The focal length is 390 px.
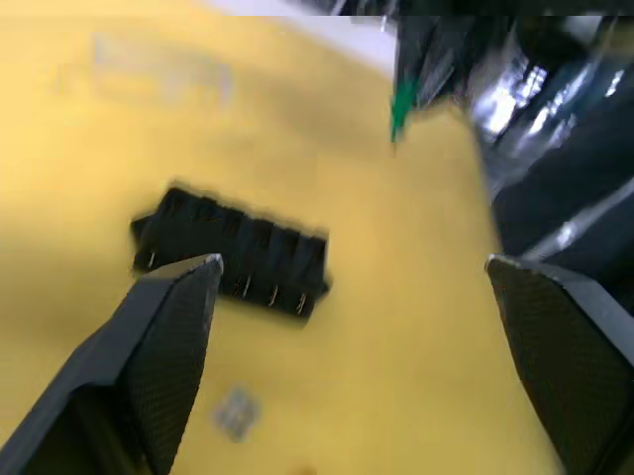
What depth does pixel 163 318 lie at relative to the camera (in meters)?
0.067

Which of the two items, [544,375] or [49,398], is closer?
[49,398]

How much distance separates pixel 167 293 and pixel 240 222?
156 millimetres

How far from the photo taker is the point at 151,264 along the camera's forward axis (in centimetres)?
19.9

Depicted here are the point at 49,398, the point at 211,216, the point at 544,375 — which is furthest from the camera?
the point at 211,216

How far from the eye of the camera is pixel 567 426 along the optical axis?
0.232 feet

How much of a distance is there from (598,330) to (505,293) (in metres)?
0.032

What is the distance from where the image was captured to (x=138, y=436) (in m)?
0.060

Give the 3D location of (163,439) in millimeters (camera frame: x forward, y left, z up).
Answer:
(67, 26, -35)

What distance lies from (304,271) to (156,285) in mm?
151

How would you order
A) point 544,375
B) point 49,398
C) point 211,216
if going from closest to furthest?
point 49,398
point 544,375
point 211,216

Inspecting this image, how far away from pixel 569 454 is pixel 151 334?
7.6 centimetres

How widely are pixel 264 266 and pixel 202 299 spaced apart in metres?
0.125

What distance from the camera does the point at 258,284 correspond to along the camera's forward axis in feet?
0.701

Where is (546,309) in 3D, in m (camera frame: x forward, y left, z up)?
(0.077, -0.045, -0.014)

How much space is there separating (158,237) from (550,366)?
0.586 feet

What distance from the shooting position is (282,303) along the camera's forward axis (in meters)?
0.220

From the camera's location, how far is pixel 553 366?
7.5cm

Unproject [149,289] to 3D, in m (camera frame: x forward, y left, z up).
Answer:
(0.072, 0.031, -0.010)

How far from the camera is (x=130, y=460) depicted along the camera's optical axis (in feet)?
0.200

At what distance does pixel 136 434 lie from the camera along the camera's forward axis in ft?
0.197

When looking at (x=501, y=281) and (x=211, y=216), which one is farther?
(x=211, y=216)
